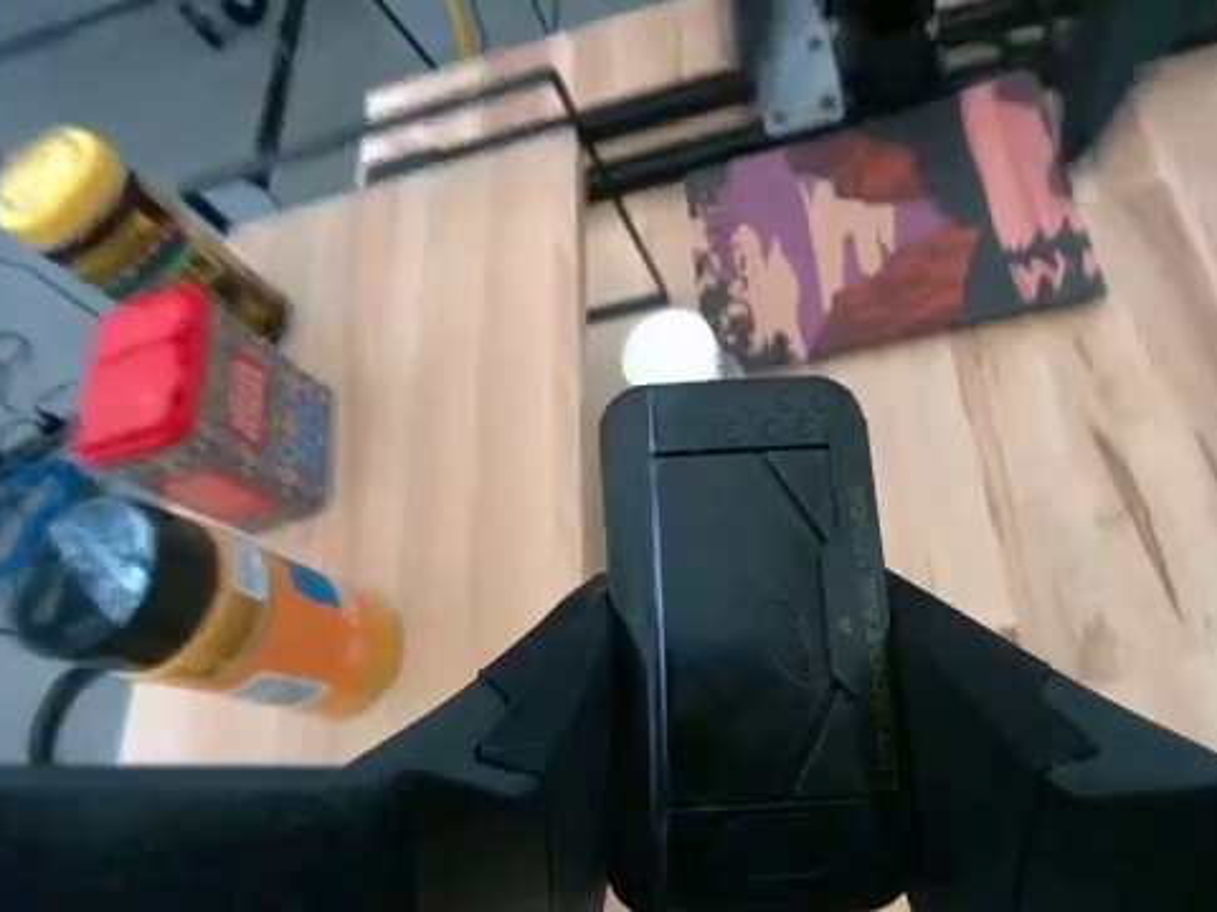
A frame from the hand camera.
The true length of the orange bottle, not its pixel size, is 11.5 centimeters.
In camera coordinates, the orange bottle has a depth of 20.8 centimeters.
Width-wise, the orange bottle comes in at 4.4 centimeters.
